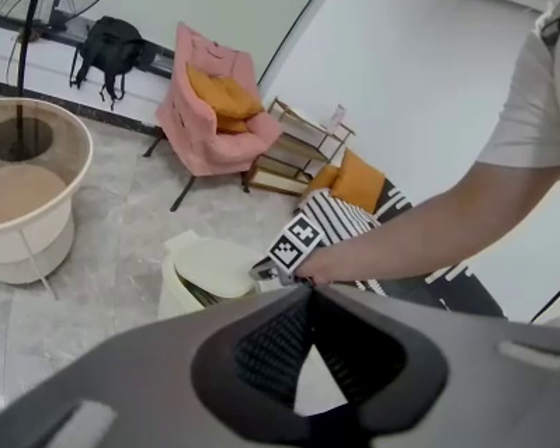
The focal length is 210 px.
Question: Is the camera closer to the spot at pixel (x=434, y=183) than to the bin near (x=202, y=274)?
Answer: no

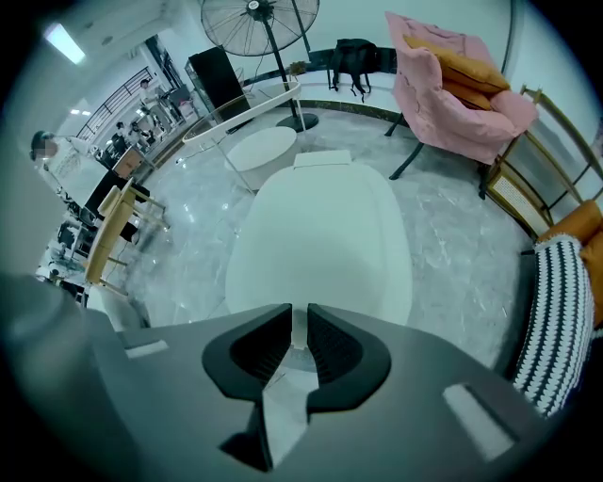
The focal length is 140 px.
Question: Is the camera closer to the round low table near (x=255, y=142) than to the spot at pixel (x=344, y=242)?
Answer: no

